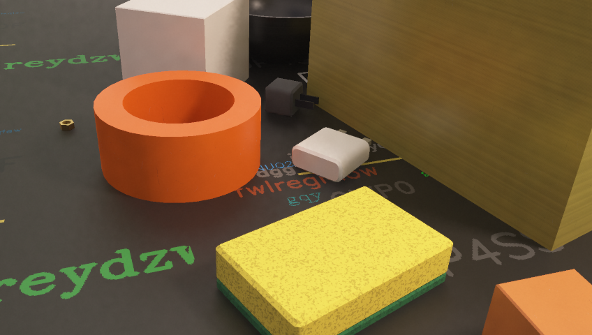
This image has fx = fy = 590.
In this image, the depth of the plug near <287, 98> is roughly 19.4 inches.
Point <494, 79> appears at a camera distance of 14.1 inches.
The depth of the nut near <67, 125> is 18.1 inches.
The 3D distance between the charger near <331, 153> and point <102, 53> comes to 12.9 inches.
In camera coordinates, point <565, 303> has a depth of 9.8 inches.
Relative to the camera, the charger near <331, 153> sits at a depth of 16.2 inches.
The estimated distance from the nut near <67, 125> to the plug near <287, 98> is 6.9 inches.
